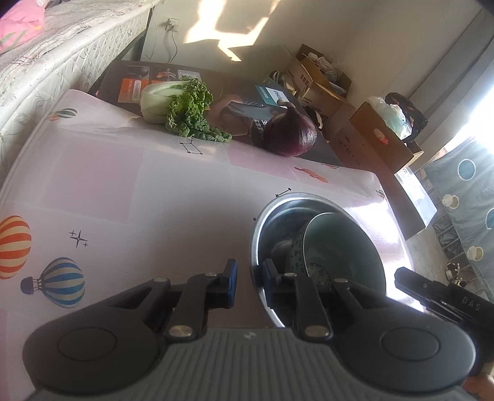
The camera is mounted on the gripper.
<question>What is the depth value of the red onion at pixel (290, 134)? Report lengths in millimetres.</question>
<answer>I'd estimate 387 millimetres.</answer>
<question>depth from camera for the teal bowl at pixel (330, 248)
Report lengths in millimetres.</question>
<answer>Maybe 223 millimetres.</answer>
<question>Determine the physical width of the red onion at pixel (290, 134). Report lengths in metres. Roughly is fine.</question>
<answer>I'd estimate 0.09 metres.</answer>
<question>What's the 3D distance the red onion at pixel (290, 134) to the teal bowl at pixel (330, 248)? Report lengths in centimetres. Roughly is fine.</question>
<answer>Estimated: 24 centimetres.</answer>
